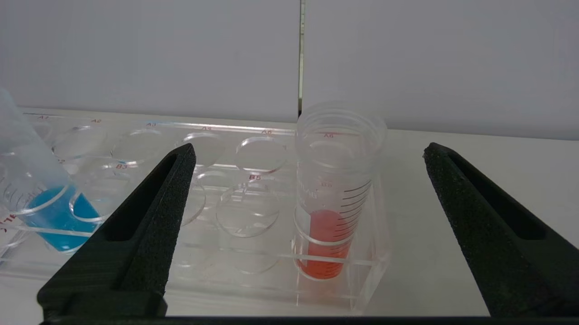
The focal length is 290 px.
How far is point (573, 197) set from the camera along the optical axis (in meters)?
0.25

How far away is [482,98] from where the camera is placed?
0.27 metres

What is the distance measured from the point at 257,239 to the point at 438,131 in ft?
0.72

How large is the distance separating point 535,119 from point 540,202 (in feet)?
0.29

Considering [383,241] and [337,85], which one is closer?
[383,241]

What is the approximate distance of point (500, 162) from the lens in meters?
0.28

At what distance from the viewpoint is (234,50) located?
258mm

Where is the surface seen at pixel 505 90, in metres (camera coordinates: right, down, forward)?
(0.201, -0.064, 0.264)

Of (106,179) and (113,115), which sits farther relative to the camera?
(113,115)

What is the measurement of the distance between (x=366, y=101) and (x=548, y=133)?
0.629 ft

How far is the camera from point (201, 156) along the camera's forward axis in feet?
0.88

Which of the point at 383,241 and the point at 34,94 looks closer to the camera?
the point at 383,241

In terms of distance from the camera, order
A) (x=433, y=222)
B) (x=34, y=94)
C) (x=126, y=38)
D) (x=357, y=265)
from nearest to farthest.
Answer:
(x=357, y=265) → (x=433, y=222) → (x=126, y=38) → (x=34, y=94)

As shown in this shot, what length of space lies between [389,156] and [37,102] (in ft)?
1.27

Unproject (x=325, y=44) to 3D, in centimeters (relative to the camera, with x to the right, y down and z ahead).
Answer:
(3.3, -9.9, 24.7)

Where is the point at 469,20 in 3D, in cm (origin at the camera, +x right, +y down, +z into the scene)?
(14.2, -10.9, 22.5)

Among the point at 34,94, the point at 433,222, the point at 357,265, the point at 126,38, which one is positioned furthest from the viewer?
the point at 34,94

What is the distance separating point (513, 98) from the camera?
26.9cm

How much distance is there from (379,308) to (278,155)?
0.15 m

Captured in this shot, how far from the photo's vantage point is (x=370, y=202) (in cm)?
24.7

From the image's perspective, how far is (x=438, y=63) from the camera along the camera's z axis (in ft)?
0.83

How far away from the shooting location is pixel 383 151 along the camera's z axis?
0.950 feet

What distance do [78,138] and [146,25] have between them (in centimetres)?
14.0
